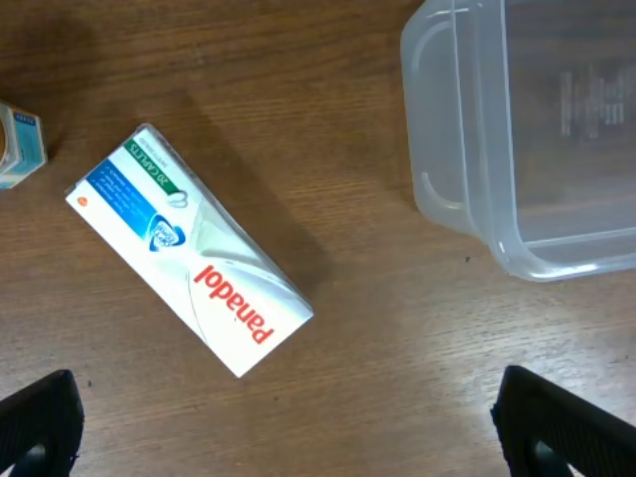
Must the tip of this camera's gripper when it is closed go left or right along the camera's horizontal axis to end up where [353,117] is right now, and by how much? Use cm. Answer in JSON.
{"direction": "right", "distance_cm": 2.5}

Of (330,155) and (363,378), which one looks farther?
(363,378)

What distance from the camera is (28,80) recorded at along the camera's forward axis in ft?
0.67

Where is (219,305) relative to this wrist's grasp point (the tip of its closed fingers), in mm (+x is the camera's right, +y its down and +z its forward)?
(-41, -2, 111)

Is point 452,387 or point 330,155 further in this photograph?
point 452,387

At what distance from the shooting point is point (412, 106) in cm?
23.6

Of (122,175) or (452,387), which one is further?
(452,387)

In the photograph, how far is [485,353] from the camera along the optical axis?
0.27 metres

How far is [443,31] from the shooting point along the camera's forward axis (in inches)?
9.19

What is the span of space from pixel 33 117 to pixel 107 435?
6.84 inches

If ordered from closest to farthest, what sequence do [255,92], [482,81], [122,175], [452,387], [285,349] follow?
[482,81] < [122,175] < [255,92] < [285,349] < [452,387]

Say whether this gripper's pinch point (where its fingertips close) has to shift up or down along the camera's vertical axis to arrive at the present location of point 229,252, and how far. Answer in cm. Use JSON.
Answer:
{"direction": "up", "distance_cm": 2.7}

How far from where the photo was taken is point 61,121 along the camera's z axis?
0.21m

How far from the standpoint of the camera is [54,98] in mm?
207

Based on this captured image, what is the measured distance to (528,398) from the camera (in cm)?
8.6

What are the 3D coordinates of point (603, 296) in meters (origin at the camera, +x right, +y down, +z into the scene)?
(0.175, 0.035, 0.273)

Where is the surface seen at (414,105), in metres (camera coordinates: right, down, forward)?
(0.052, -0.072, 0.236)

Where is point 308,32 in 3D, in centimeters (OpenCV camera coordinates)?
(-0.5, -10.7, 22.2)

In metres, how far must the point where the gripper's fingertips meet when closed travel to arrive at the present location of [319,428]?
0.18

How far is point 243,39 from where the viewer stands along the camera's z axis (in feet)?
0.71

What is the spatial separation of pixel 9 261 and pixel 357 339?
19.2 cm

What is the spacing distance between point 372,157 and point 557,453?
7.08 inches

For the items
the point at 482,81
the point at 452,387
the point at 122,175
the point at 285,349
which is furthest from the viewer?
the point at 452,387

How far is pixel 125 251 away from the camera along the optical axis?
19.6 centimetres

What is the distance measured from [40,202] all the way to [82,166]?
29 mm

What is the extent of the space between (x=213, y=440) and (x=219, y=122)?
0.18 meters

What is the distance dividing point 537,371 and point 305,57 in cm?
23.2
